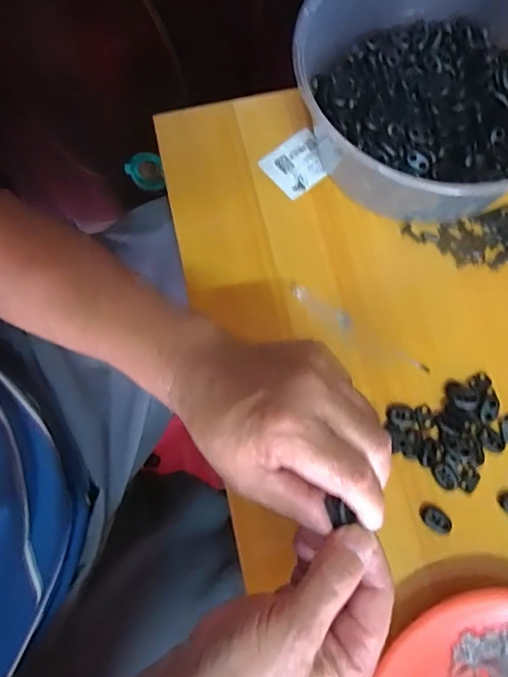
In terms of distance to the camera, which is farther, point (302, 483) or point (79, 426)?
point (79, 426)

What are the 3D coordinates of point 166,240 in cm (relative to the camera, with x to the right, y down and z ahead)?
(-7.7, -8.9, 47.7)

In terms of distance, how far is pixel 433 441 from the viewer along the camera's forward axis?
1.303ft

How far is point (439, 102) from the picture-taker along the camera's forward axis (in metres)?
0.451

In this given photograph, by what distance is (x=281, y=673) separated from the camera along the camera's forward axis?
27.1 centimetres

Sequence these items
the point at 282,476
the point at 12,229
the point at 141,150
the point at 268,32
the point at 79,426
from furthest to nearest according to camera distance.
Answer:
the point at 141,150, the point at 268,32, the point at 79,426, the point at 12,229, the point at 282,476

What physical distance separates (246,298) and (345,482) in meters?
0.200

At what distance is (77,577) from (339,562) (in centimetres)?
25.0

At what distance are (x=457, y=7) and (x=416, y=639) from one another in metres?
0.505

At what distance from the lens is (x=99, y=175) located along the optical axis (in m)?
0.774

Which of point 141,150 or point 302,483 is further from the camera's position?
point 141,150

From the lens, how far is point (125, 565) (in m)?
0.478

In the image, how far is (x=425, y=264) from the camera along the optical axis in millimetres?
441

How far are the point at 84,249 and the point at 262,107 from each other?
0.223 meters

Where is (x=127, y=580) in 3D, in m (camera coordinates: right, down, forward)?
(-0.104, 0.198, 0.471)

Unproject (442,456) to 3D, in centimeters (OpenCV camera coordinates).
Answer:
(13.8, 8.4, 39.6)

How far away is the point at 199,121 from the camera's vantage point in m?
0.471

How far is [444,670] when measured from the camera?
14.26 inches

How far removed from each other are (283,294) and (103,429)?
0.651 ft

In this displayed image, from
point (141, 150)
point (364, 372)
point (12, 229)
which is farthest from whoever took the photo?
point (141, 150)

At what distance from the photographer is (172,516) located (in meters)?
0.511

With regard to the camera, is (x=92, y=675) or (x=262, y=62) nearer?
(x=92, y=675)
